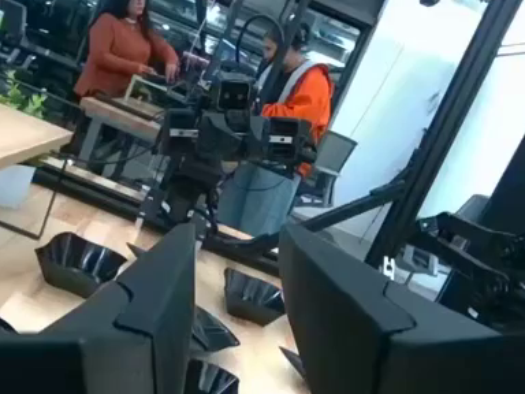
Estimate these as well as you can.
In image space, the end effector points at the glossy black pointed plate at <79, 266> after moving down.
Looking down the gripper's axis, the fingertips are behind the glossy black pointed plate at <79, 266> by 13.7 in.
The left-right offset of the glossy black pointed plate at <79, 266> with respect to the end effector is 5.9 in left.
